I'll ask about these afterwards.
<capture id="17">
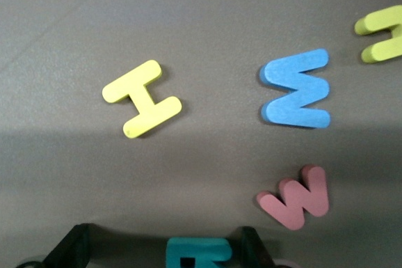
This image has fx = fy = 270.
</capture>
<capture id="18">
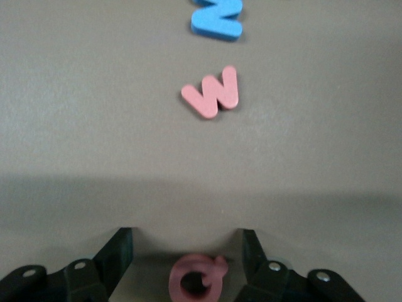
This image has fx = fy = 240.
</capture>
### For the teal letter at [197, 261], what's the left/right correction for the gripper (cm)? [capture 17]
1.8 right

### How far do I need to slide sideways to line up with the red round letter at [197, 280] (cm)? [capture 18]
0.8 right

